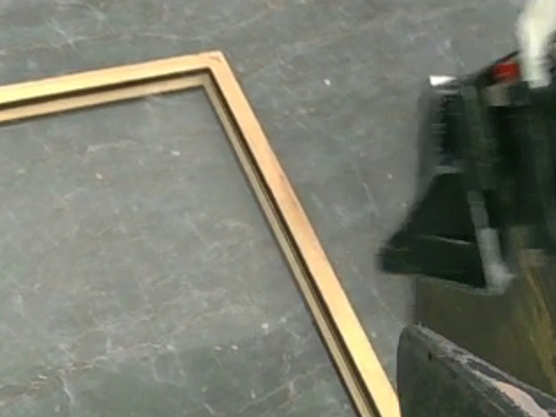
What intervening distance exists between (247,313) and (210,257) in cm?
4.7

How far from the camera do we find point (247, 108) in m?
0.575

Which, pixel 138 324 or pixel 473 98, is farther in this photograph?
pixel 138 324

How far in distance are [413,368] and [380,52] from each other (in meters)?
0.548

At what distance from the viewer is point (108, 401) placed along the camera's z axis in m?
0.435

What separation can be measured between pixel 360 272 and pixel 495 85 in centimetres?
21.0

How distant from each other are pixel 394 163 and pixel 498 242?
0.243 metres

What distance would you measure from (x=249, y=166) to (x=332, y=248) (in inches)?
3.31

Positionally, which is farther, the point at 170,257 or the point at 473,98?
the point at 170,257

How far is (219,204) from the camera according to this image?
0.535m

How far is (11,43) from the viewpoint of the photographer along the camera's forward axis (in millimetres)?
571

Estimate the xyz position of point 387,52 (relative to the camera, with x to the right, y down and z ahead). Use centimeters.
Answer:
(8.9, -13.0, 66.2)

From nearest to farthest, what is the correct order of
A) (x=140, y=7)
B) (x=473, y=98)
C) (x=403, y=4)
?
(x=473, y=98) → (x=140, y=7) → (x=403, y=4)

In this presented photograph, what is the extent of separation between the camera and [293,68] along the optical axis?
0.626m

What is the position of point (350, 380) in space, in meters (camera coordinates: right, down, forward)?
(0.044, 0.108, 0.482)

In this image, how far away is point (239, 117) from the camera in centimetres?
56.9

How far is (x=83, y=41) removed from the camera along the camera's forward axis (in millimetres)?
589

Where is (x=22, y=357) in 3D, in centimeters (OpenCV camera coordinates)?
(-15.3, 8.9, 43.6)

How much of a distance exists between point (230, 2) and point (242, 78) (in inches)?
3.38

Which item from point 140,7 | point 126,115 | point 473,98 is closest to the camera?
point 473,98

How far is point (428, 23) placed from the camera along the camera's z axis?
69.6cm

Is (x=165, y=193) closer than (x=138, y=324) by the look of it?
No

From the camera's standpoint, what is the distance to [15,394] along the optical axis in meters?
0.423
